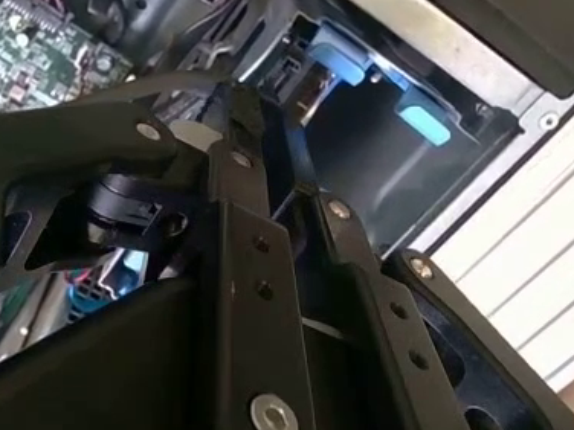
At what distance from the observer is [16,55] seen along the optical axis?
11.28 inches

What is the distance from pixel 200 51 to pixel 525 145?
110mm

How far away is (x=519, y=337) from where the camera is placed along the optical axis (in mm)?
440

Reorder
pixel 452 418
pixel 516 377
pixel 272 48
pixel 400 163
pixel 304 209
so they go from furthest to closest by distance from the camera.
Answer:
pixel 400 163 → pixel 272 48 → pixel 304 209 → pixel 516 377 → pixel 452 418

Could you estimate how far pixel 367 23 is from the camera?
0.166 metres

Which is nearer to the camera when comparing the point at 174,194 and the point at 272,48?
the point at 174,194

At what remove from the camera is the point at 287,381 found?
7.2cm

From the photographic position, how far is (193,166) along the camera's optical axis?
11.4cm

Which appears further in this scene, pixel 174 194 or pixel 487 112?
pixel 487 112

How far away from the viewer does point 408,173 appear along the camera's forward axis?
0.215 m

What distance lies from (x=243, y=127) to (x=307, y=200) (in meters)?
0.022

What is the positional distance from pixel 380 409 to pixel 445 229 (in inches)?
4.35

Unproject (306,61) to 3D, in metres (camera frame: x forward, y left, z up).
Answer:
(0.167, -0.005, 0.043)

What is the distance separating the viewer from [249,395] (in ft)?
0.223

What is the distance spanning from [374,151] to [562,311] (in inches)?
10.20

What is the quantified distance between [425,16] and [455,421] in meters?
0.101

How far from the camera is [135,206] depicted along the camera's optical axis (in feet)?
0.341

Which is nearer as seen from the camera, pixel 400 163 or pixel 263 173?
pixel 263 173

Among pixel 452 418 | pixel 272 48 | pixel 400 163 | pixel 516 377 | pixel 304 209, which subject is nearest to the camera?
pixel 452 418

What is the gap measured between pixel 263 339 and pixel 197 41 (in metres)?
0.161

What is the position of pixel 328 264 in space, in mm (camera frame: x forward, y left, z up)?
(108, -7, -8)

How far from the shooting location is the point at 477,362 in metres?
0.105

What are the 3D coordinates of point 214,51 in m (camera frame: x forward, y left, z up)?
(0.198, 0.024, 0.055)
